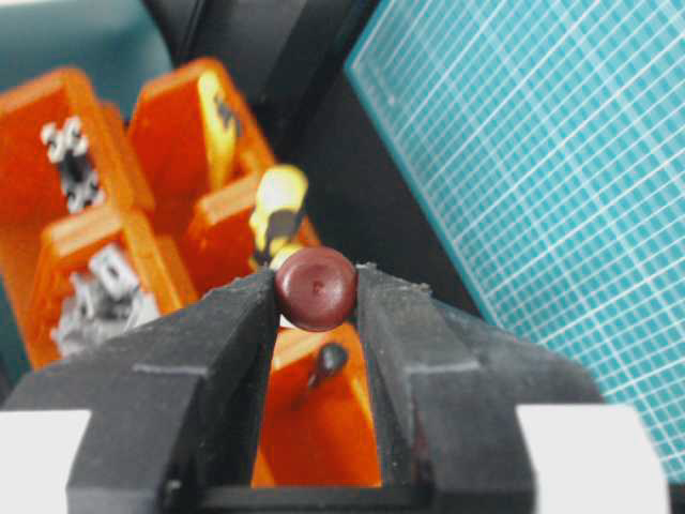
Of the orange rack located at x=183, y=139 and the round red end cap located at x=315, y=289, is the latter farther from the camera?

no

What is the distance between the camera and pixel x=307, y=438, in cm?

Approximately 54.5 cm.

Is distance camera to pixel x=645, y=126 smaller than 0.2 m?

no

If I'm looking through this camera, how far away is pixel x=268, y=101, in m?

Close to 0.674 m.

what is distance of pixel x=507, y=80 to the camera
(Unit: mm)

About 464 mm.

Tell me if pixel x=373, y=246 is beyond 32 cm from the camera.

yes

